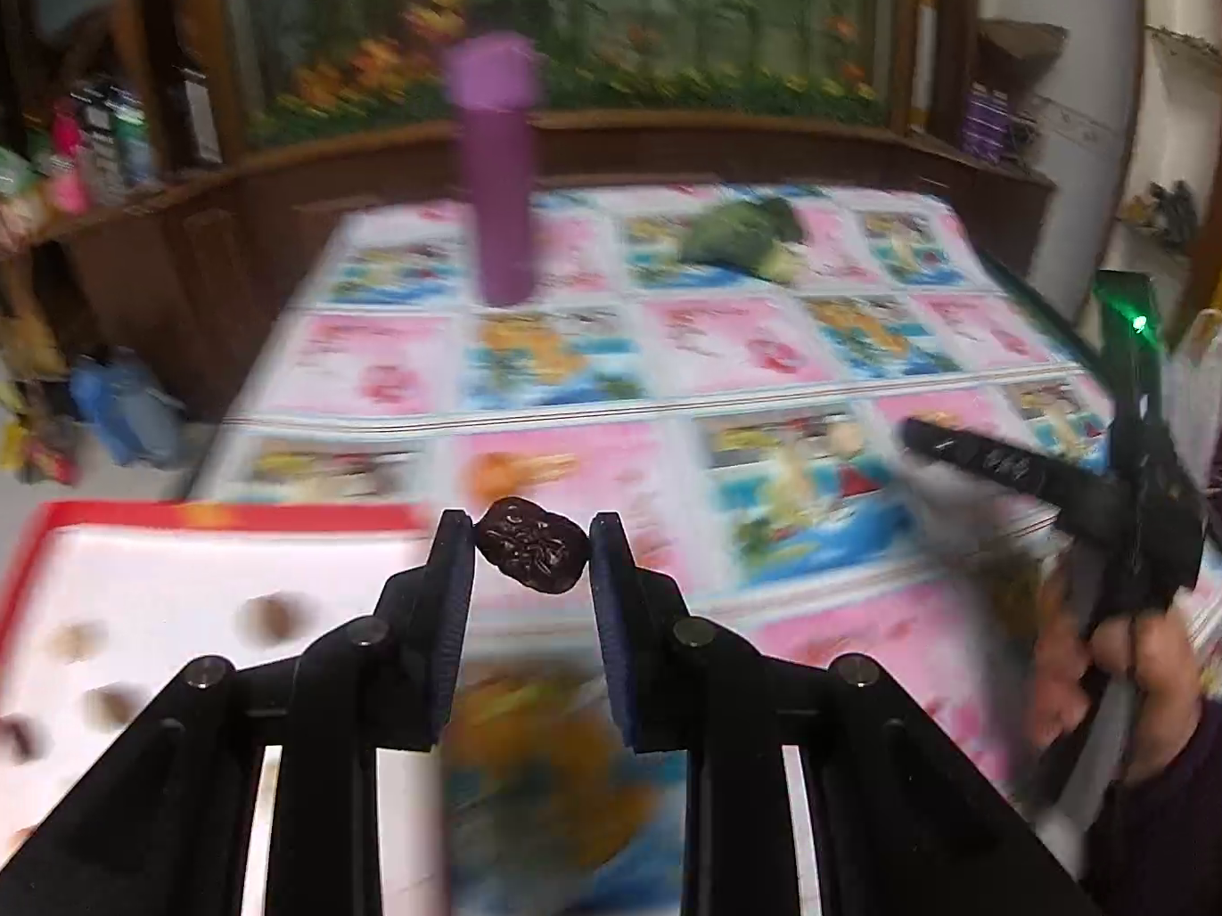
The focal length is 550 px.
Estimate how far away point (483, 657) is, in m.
0.23
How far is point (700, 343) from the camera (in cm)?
41.0
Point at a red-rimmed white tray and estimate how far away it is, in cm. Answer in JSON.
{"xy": [92, 611], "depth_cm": 21.7}
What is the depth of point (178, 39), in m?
1.09
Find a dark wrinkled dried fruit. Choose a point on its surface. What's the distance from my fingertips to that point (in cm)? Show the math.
Where the fingertips would meet: at (530, 528), depth ≈ 13.1 cm
Dark wrinkled dried fruit: at (533, 560), depth ≈ 11.4 cm
Forward = object depth − fingertip depth = 11.4 − 13.1 = -1.7 cm
Right of the fingertips ≈ 0.1 cm
Down from the fingertips ≈ 0.3 cm
Total distance = √(forward² + right² + down²) = √((-1.7)² + 0.1² + 0.3²) = 1.7 cm
